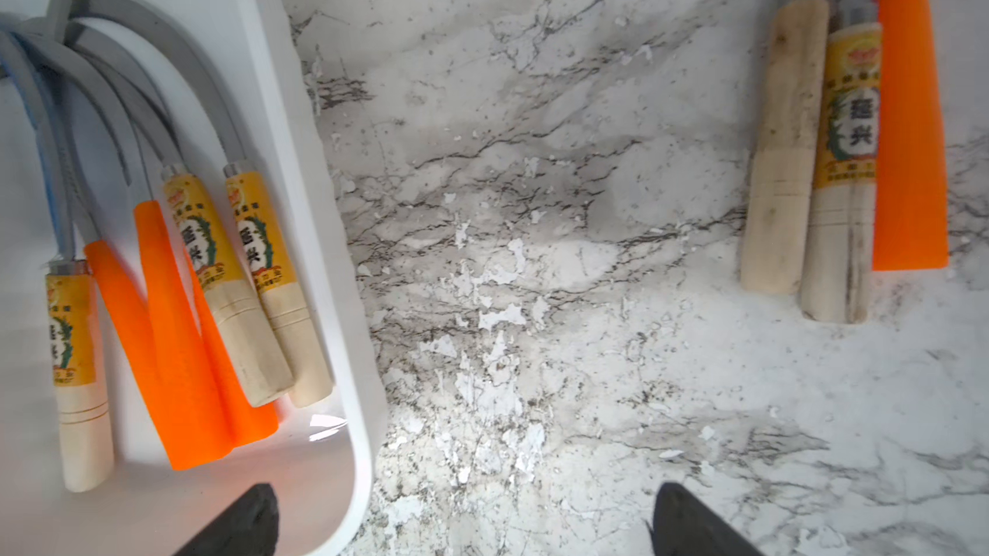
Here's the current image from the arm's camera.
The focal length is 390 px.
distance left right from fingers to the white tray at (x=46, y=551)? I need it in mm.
left: 228
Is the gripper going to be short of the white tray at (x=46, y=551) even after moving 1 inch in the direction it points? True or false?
True
